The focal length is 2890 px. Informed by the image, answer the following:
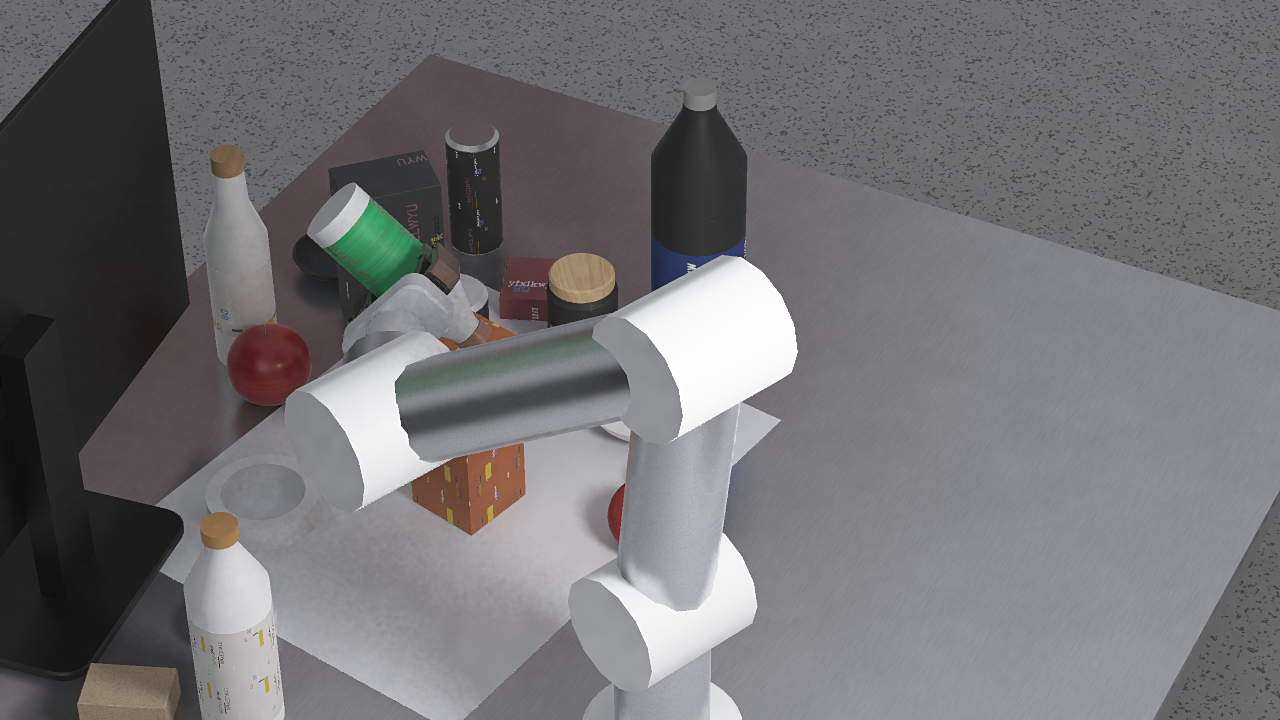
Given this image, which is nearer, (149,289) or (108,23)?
(108,23)

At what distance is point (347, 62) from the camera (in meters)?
4.584

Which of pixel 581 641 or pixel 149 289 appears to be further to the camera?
pixel 149 289

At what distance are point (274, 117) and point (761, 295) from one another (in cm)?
252.6

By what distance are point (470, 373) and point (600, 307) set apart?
23.22 inches

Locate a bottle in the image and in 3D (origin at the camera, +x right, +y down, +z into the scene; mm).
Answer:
[232, 628], at (-324, 214, 2297)

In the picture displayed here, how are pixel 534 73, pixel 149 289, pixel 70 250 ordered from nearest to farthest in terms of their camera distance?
pixel 70 250 → pixel 149 289 → pixel 534 73

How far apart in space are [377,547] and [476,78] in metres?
0.754

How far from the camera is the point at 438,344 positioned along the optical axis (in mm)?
2154

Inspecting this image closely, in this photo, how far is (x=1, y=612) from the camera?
8.164ft

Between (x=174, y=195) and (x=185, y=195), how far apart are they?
172.2cm

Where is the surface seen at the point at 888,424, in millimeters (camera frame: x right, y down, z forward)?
(232, 60, 2694)

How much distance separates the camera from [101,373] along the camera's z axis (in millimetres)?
2535

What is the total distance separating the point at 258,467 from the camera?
8.590ft

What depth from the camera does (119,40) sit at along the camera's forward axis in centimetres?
243.8

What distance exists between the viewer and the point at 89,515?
2.584 metres

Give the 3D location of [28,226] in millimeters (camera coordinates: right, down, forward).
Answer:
(-497, -109, 2348)

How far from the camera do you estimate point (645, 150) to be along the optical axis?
9.977 feet
